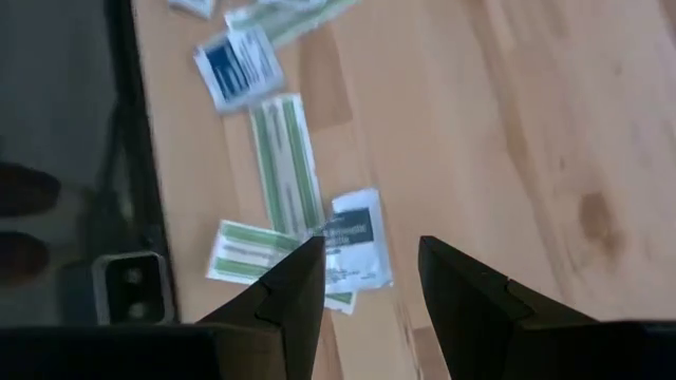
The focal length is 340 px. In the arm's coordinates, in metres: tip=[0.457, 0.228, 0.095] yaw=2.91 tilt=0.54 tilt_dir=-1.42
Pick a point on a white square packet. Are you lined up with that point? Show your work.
White square packet: pixel (354, 238)
Where the gripper would land: (397, 243)
Offset right in the image ≈ -0.024 m
Offset up in the image ≈ 0.003 m
Image right, in the arm's axes = (cos(yaw), sin(yaw)) = (cos(2.91), sin(2.91)) = (-0.973, 0.230)
Image up, in the arm's axes = (-sin(yaw), cos(yaw)) = (-0.230, -0.973)
Move = offset right * image right + offset up * image up = -0.024 * (-0.973, 0.230) + 0.003 * (-0.230, -0.973) = (0.023, -0.008) m
Goal = tip + move = (0.457, 0.228) + (0.023, -0.008) = (0.480, 0.220) m
Length of the move = sqrt(0.023^2 + (-0.008)^2) = 0.024 m
Lined up (within 0.02 m)? 0.024 >= 0.02, so no
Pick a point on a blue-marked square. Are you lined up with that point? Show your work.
Blue-marked square: pixel (238, 64)
Where the gripper would land: (397, 243)
Offset right in the image ≈ -0.099 m
Offset up in the image ≈ 0.115 m
Image right, in the arm's axes = (cos(yaw), sin(yaw)) = (cos(2.91), sin(2.91)) = (-0.973, 0.230)
Image up, in the arm's axes = (-sin(yaw), cos(yaw)) = (-0.230, -0.973)
Move = offset right * image right + offset up * image up = -0.099 * (-0.973, 0.230) + 0.115 * (-0.230, -0.973) = (0.070, -0.135) m
Goal = tip + move = (0.457, 0.228) + (0.070, -0.135) = (0.527, 0.093) m
Length of the move = sqrt(0.070^2 + (-0.135)^2) = 0.152 m
Lined up (within 0.02 m)? 0.152 >= 0.02, so no
